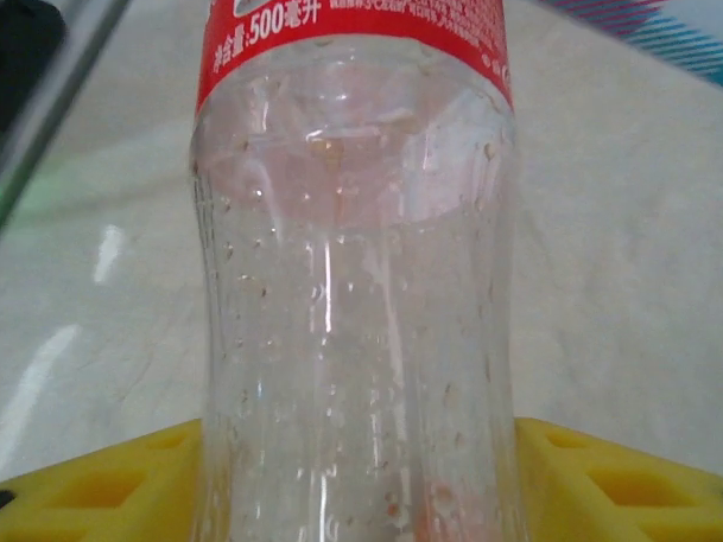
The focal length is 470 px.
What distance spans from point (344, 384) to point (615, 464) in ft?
0.141

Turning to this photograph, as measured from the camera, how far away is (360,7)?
0.077m

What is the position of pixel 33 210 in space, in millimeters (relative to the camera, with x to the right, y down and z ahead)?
(-158, -29, 221)

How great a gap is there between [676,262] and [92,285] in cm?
34.3

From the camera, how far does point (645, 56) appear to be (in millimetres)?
339

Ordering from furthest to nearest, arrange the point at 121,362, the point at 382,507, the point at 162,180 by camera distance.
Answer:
the point at 162,180
the point at 121,362
the point at 382,507

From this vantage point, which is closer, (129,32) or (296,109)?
(296,109)

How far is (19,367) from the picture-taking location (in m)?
0.205

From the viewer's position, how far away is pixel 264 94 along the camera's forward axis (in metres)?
0.083

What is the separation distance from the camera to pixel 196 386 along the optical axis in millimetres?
220

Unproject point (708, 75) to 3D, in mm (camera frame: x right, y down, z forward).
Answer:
(312, -176, 417)

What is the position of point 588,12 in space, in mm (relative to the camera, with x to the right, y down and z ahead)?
(193, -220, 392)

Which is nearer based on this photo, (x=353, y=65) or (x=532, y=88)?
(x=353, y=65)

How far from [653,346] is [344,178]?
10.99 inches

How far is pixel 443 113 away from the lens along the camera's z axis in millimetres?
84

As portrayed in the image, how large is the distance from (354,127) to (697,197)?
0.334 metres

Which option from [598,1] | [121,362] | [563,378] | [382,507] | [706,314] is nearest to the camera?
[382,507]

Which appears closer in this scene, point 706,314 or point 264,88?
point 264,88

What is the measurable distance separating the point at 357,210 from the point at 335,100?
0.020 m

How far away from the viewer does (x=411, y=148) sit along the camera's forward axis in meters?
0.083

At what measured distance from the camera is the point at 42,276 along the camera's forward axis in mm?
215

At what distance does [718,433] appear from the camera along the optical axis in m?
0.279
